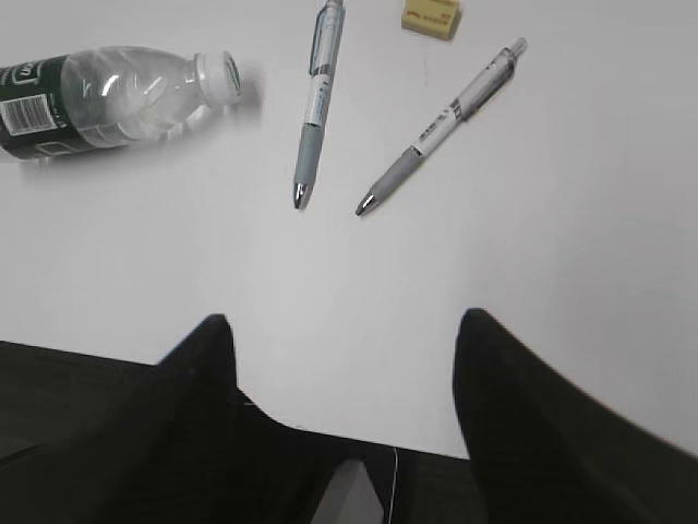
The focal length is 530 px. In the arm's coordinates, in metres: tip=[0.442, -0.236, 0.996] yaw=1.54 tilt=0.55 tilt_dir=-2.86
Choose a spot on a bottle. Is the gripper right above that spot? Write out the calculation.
Bottle: at (121, 94)
Going straight down, the gripper lands at: (403, 312)
Gap right in the image ≈ -0.162 m
Gap up in the image ≈ 0.131 m
Image right, in the arm's axes = (cos(yaw), sin(yaw)) = (cos(1.54), sin(1.54)) = (0.031, 1.000)
Image up, in the arm's axes = (-sin(yaw), cos(yaw)) = (-1.000, 0.031)
Move = gap right × image right + gap up × image up = -0.162 × (0.031, 1.000) + 0.131 × (-1.000, 0.031) = (-0.136, -0.158) m
Target = tip + move = (0.442, -0.236) + (-0.136, -0.158) = (0.306, -0.394) m
Length of the move = √((-0.136)² + (-0.158)²) = 0.208 m
Lined up (within 0.02 m)? 0.208 ≥ 0.02, so no
